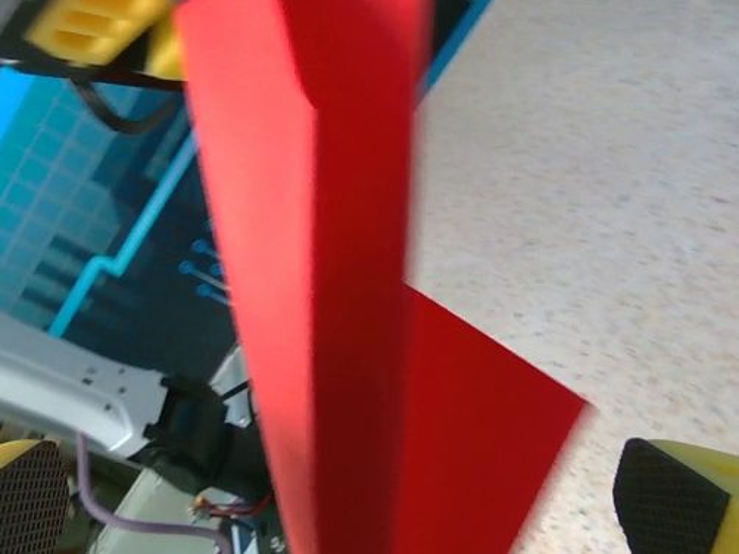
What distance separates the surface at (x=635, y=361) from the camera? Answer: about 32.9 centimetres
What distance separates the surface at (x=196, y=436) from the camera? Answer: about 50.0 centimetres
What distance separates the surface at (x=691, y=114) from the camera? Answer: about 37.8 centimetres
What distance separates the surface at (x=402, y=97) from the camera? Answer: about 8.3 centimetres
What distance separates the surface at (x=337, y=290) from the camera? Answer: about 9.2 centimetres
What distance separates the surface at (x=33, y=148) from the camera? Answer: about 68.0 centimetres
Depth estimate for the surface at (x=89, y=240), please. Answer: about 74.6 centimetres
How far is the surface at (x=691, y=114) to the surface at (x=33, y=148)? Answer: about 69.5 centimetres
